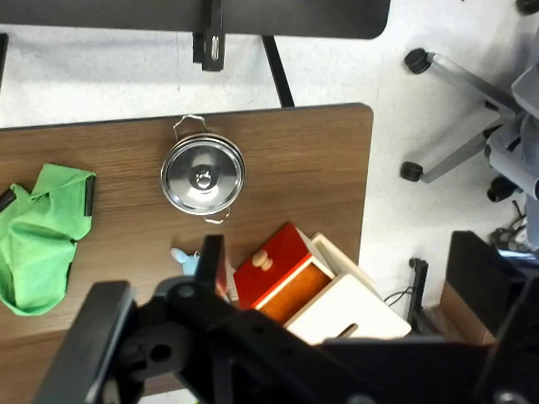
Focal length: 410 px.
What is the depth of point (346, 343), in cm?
9.7
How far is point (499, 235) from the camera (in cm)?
157.6
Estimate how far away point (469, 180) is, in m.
1.45
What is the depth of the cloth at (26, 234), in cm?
48.6
